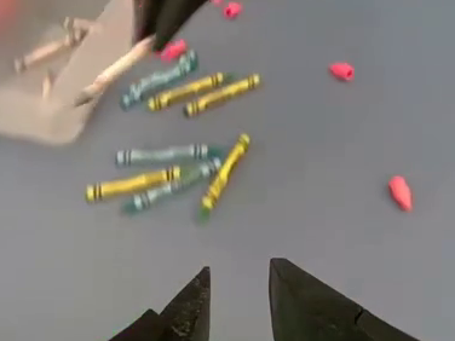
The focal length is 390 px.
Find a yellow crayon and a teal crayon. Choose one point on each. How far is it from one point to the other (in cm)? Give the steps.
Yellow crayon: pixel (99, 191), depth ≈ 32.0 cm
Teal crayon: pixel (205, 169), depth ≈ 32.5 cm
Gap in the image plane ≈ 8.8 cm
Depth gap = 32.5 - 32.0 = 0.5 cm
Distance = √(gap in the image plane² + depth gap²) = √(8.8² + 0.5²) = 8.8 cm
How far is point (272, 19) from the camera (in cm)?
42.4
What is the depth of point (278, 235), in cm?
29.2
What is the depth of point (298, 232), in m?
0.29
